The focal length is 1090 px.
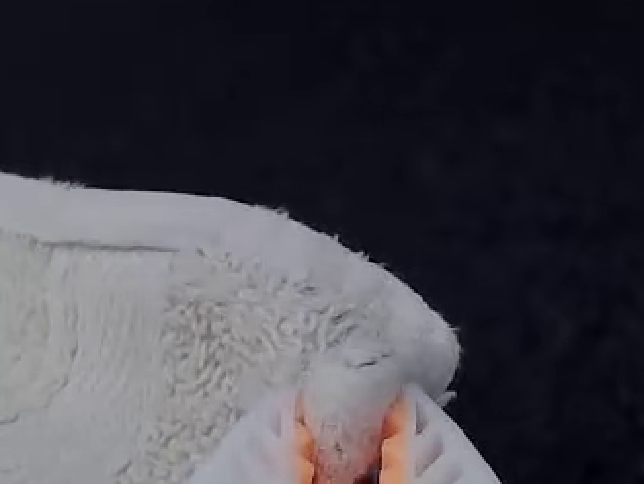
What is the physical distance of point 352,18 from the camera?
0.991 ft

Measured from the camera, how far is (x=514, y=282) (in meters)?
0.240

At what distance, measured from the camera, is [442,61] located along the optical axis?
0.282m

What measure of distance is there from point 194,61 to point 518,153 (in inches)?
4.27

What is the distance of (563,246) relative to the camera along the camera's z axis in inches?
9.46

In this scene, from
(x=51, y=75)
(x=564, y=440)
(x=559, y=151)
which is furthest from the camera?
(x=51, y=75)

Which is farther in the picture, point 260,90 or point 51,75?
point 51,75

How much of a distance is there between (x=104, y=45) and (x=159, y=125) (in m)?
0.048

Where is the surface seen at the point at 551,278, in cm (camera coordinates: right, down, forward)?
(5.1, 0.8, 23.7)

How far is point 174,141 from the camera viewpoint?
302 mm

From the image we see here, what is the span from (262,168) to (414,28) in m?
0.057

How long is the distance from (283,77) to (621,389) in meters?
0.134

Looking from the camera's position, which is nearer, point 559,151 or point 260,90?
point 559,151

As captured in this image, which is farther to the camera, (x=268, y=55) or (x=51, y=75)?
(x=51, y=75)

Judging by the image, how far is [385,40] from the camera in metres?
0.293

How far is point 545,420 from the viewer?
221mm

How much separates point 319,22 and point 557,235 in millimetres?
104

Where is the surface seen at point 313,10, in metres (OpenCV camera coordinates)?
(-0.003, -0.067, 0.309)

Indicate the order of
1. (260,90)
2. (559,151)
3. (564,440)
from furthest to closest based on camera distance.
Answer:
(260,90), (559,151), (564,440)

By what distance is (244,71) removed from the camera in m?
0.307

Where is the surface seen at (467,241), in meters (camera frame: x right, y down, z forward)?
(0.034, 0.000, 0.250)

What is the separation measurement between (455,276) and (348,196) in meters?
0.039

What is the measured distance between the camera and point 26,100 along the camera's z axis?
0.338 m
